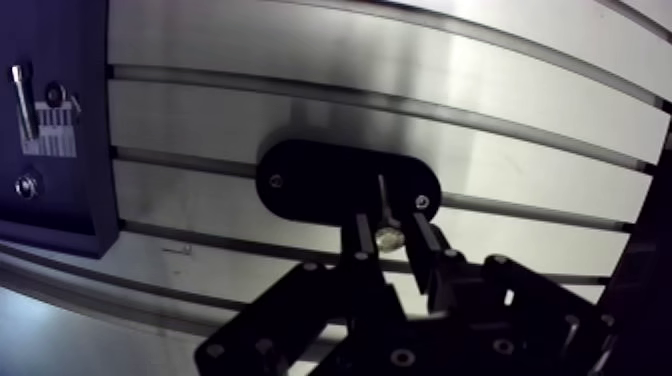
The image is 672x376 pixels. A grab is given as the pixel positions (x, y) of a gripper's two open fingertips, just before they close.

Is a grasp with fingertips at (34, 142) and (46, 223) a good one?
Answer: No

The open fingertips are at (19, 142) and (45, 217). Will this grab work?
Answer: No

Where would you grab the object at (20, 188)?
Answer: [[8, 179], [57, 189]]

